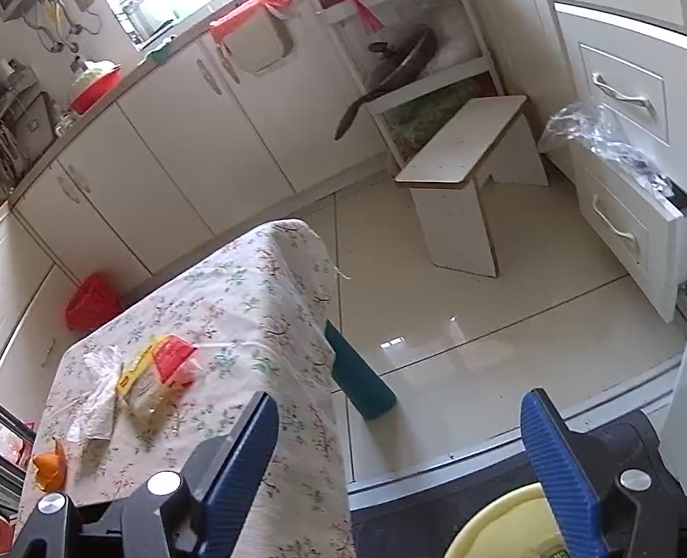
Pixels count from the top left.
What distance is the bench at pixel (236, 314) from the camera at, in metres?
0.443 m
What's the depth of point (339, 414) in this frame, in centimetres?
82.4 cm
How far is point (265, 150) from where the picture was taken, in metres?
1.359 m
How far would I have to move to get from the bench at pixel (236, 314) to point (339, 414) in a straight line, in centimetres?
46.0 cm
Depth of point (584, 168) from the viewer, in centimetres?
63.0 cm
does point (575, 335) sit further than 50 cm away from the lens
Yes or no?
Yes
